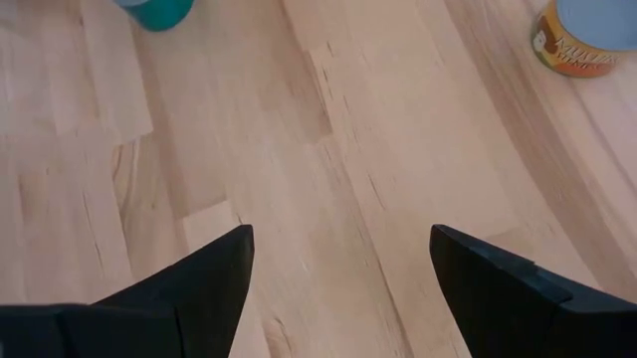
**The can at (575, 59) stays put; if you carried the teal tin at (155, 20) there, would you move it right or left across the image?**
right

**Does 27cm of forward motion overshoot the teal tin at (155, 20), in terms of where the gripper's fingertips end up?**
Yes.

